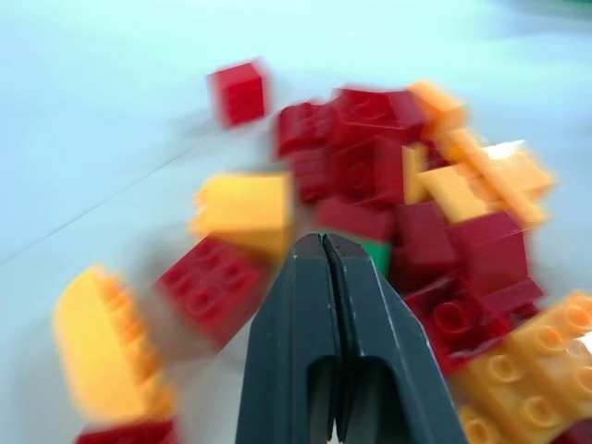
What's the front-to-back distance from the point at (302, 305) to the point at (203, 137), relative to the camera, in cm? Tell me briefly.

That's about 17.7 centimetres.

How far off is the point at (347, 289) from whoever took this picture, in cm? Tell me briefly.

It's about 6.8 centimetres away.

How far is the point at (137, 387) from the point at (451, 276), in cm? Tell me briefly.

Estimated: 12.1 centimetres.

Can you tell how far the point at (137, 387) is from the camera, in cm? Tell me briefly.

Approximately 11.5 centimetres.

